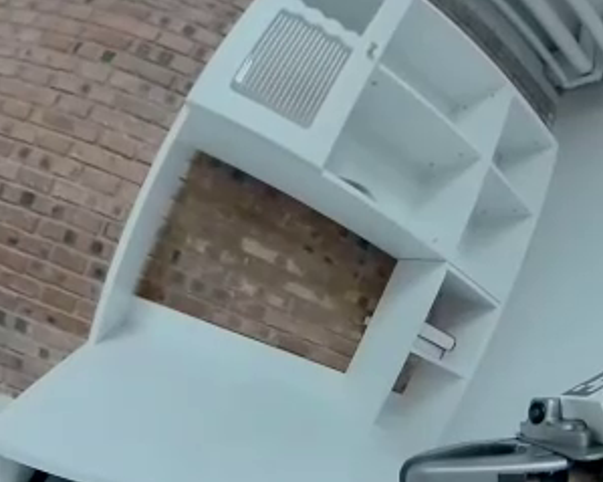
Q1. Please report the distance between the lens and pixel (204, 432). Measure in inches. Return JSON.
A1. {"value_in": 15.1}

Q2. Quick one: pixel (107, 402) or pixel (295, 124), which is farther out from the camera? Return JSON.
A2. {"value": "pixel (295, 124)"}

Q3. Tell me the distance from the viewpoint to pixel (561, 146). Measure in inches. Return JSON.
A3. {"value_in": 51.6}

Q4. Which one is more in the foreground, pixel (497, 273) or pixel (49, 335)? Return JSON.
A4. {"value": "pixel (49, 335)"}

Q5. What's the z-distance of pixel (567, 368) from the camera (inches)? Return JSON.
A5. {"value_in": 31.6}

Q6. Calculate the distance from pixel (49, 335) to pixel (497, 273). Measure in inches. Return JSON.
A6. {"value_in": 56.3}

